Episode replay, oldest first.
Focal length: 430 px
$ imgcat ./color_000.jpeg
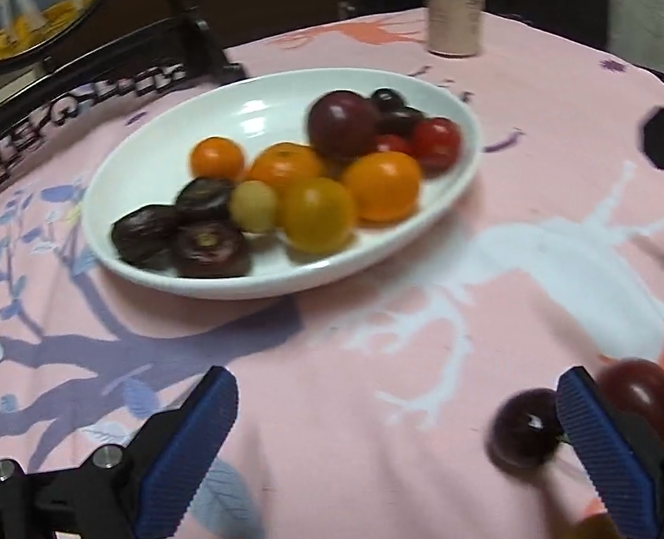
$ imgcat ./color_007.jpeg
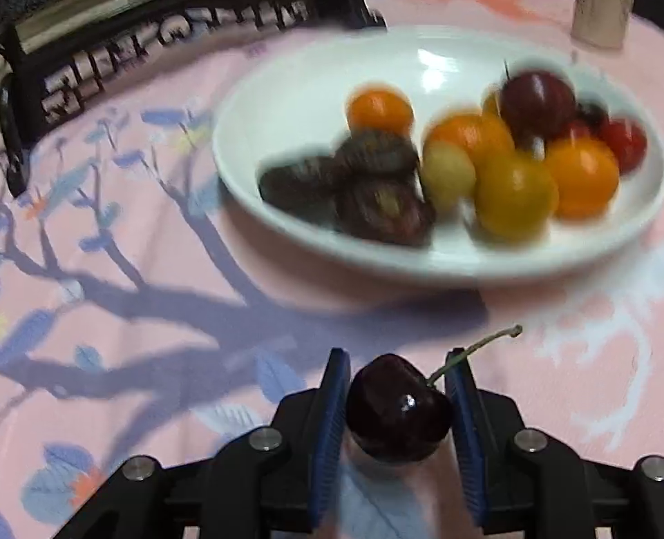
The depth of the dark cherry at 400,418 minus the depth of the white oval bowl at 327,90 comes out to -18.1 cm.
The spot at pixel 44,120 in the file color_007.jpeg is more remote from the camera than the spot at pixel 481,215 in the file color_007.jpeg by 16.6 cm.
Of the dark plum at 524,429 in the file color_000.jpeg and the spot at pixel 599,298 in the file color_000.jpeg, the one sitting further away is the spot at pixel 599,298 in the file color_000.jpeg.
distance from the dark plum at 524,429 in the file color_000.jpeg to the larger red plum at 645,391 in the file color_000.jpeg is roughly 4.3 cm
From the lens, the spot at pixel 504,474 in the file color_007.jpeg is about 6.9 cm away.
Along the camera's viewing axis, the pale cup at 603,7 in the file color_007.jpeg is 31.3 cm out.
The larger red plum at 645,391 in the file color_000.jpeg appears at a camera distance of 10.6 cm.
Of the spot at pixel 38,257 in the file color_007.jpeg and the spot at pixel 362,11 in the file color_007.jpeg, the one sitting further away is the spot at pixel 362,11 in the file color_007.jpeg.
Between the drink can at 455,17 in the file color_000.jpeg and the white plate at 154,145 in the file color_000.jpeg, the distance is 33.8 cm.
